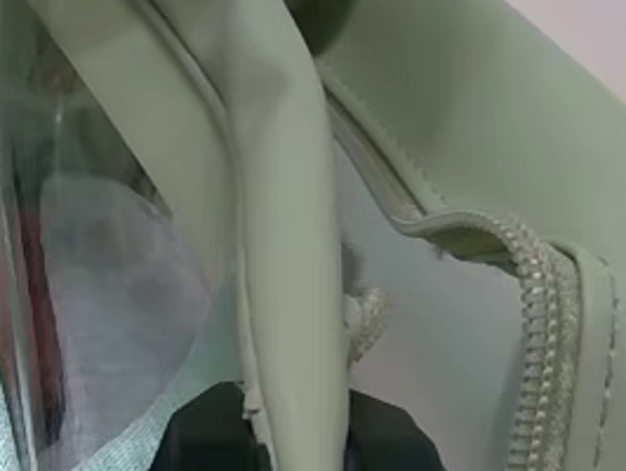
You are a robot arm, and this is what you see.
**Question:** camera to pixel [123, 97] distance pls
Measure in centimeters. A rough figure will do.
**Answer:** 14 cm

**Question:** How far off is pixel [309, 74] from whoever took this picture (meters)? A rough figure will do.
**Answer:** 0.11 m

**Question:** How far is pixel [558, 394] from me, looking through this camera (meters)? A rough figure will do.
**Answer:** 0.09 m

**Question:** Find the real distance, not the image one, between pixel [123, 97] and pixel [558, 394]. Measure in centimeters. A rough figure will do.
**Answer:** 8 cm

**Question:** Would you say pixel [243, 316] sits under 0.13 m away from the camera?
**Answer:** yes

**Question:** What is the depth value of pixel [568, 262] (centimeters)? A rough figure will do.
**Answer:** 10 cm

